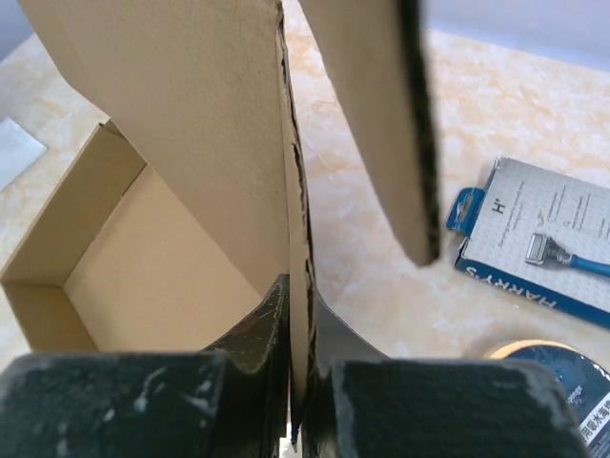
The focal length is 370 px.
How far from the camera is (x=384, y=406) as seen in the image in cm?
3.1

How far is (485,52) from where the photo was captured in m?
0.46

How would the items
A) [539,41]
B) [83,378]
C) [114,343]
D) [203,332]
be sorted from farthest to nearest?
[539,41] → [114,343] → [203,332] → [83,378]

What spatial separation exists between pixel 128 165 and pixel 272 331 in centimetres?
33.0

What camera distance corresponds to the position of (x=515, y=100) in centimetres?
42.1

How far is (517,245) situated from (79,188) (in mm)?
393

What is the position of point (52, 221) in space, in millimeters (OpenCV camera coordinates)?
(-233, -10, 342)

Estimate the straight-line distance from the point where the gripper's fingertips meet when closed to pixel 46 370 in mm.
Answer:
118

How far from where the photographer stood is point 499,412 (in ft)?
0.10

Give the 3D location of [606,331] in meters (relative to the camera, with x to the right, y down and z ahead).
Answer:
(0.251, 0.083, 0.307)

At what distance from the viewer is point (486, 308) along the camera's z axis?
0.33 metres

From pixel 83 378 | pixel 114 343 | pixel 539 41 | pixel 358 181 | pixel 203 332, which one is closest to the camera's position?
pixel 83 378

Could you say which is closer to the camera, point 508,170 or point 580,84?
point 508,170

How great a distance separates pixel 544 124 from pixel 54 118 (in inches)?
24.29

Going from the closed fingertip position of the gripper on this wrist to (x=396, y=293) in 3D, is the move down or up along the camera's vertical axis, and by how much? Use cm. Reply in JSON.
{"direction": "down", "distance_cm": 3.6}

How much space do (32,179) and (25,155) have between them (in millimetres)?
47

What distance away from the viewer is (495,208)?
0.33 metres

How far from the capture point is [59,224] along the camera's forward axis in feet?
1.14

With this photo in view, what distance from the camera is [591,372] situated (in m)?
0.26

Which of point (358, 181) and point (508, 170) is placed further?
point (358, 181)

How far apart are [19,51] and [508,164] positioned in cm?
72.4

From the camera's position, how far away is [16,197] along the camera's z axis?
1.496ft

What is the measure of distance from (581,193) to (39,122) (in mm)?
649

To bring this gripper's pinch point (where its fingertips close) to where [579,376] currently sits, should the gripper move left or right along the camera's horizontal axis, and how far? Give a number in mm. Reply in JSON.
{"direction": "right", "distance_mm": 198}

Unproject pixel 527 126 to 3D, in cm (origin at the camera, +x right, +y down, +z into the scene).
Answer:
(24.3, -11.5, 40.4)

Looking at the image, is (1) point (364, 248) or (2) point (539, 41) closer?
(1) point (364, 248)

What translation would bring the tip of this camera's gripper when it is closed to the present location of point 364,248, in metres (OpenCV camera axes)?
(0.062, -0.004, 0.219)
